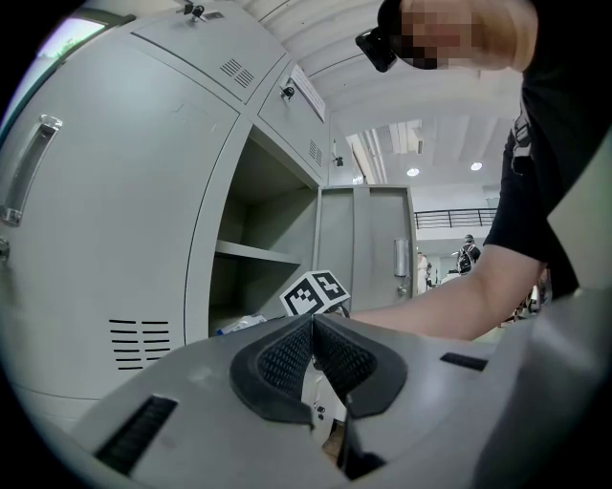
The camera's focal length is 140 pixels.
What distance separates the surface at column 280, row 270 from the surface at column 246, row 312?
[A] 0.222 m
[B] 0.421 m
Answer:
A
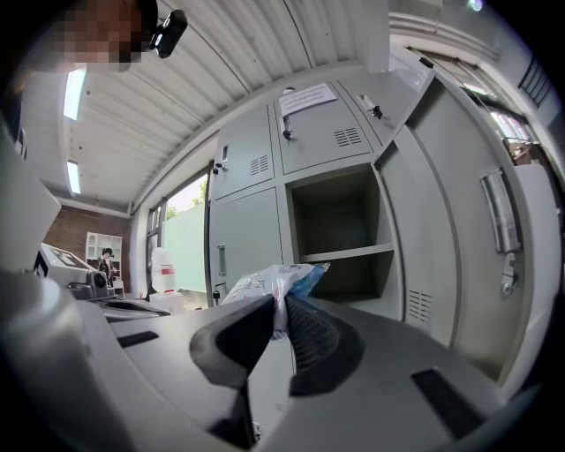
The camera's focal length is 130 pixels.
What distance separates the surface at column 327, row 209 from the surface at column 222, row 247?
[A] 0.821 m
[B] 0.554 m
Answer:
B
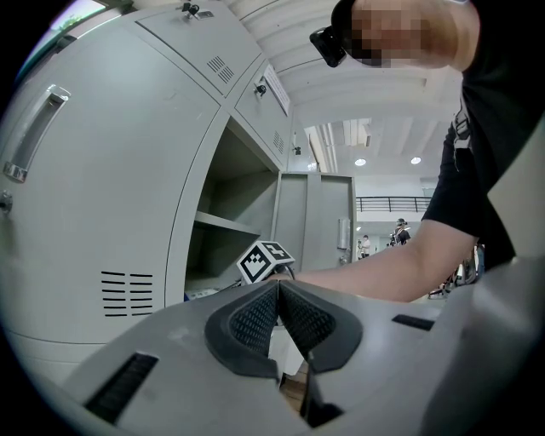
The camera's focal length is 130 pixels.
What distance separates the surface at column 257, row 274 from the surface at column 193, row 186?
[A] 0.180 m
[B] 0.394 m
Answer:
A
